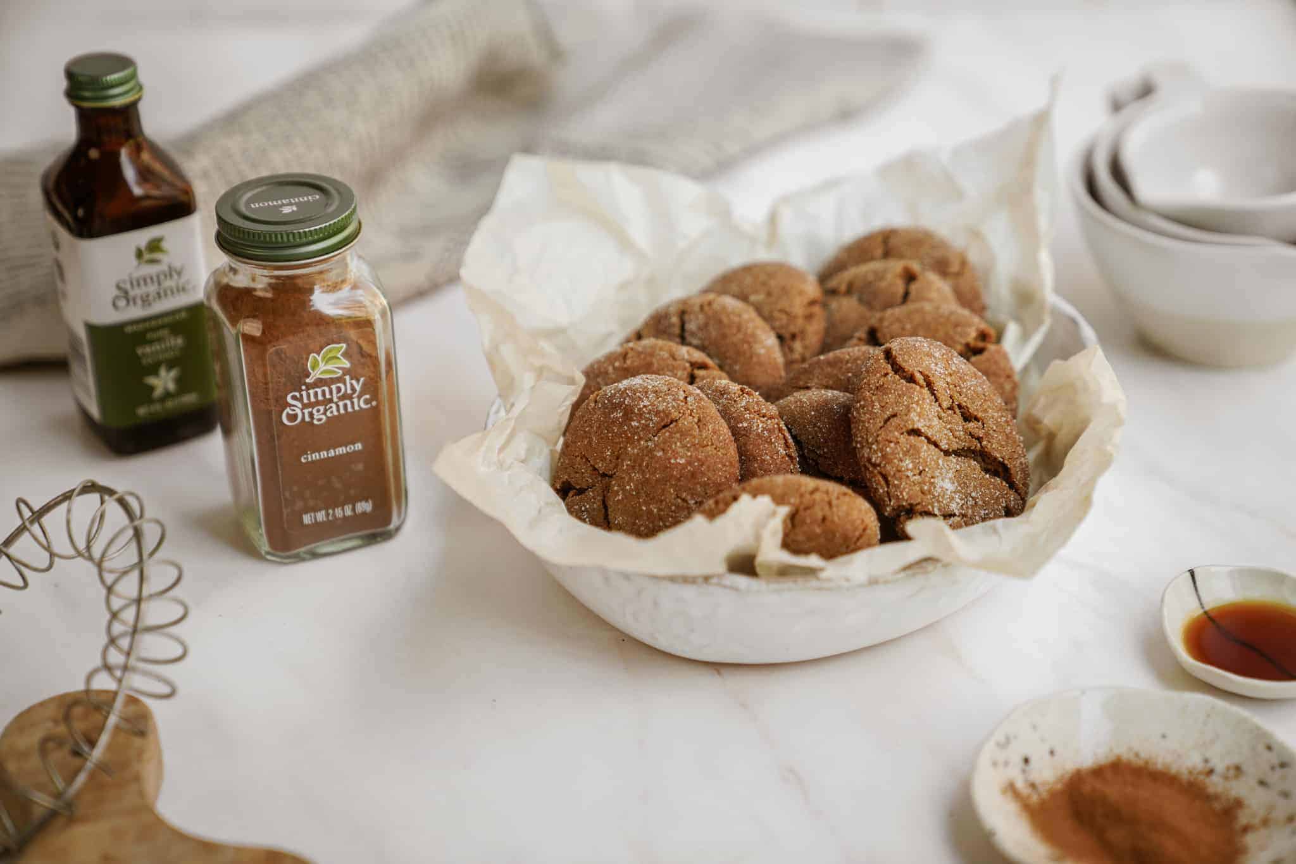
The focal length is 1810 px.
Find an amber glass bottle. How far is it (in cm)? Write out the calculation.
Position in the image: (127, 267)
Edge pixels: (96, 57), (154, 446)
Span in the image = √((154 - 96)² + (446 - 57)²) = 393 px
Real span ≈ 12.3 cm
Depth = focal length · real span / span in the image = 1810 · 12.3 / 393 = 56.6 cm
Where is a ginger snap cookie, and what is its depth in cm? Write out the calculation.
Position in the image: (936, 438)
Edge pixels: (876, 355), (995, 518)
Span in the image = √((995 - 876)² + (518 - 355)²) = 202 px
Real span ≈ 5.8 cm
Depth = focal length · real span / span in the image = 1810 · 5.8 / 202 = 52.0 cm
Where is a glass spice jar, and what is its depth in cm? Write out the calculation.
Position in the image: (305, 371)
Edge pixels: (281, 174), (328, 552)
Span in the image = √((328 - 281)² + (552 - 174)²) = 381 px
Real span ≈ 11.0 cm
Depth = focal length · real span / span in the image = 1810 · 11.0 / 381 = 52.3 cm
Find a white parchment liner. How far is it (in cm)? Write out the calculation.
Position in the image: (672, 249)
Edge pixels: (481, 331), (1103, 357)
Span in the image = √((1103 - 481)² + (357 - 331)²) = 623 px
Real span ≈ 21.4 cm
Depth = focal length · real span / span in the image = 1810 · 21.4 / 623 = 62.2 cm
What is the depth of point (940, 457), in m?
0.511
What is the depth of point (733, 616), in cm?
48.6
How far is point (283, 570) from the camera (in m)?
0.555
